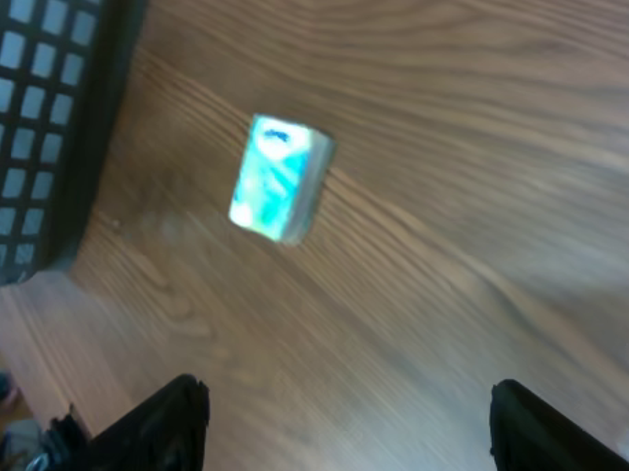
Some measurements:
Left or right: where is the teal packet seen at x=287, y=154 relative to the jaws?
left
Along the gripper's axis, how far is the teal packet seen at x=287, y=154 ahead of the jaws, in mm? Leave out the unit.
208
